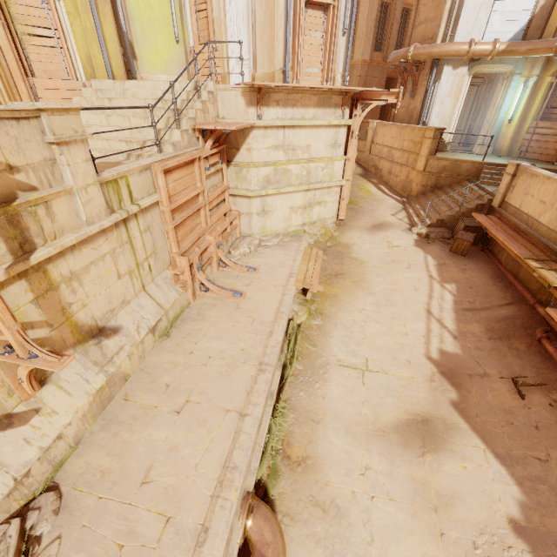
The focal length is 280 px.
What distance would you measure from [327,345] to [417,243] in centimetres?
611

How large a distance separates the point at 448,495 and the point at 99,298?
282 inches

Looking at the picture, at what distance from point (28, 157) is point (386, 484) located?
7696 mm

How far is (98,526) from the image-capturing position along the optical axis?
3611mm

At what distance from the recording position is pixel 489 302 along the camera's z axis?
26.7 ft

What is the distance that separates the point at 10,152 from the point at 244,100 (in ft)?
22.4

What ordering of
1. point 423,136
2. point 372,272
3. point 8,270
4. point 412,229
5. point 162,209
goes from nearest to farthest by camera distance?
point 8,270
point 162,209
point 372,272
point 412,229
point 423,136

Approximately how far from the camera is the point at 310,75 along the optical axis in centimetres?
1107

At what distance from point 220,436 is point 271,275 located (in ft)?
16.8

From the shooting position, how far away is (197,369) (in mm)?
5738

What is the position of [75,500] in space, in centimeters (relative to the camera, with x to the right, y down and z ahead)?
(-280, 306, 383)

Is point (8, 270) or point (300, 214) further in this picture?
point (300, 214)

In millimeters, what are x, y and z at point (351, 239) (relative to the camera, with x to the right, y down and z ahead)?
(3005, -1601, 11516)

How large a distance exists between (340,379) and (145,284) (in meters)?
5.09

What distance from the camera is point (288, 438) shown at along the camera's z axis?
5668 mm

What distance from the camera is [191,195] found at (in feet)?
23.8

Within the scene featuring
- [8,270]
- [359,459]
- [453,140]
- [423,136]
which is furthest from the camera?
[453,140]

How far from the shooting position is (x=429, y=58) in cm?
1241

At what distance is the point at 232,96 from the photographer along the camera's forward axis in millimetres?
8578

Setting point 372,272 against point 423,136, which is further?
point 423,136

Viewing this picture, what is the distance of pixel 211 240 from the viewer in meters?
8.35

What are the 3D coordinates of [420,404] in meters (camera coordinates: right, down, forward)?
(3.18, 2.81, 6.23)

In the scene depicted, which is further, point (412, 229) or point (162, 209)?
point (412, 229)
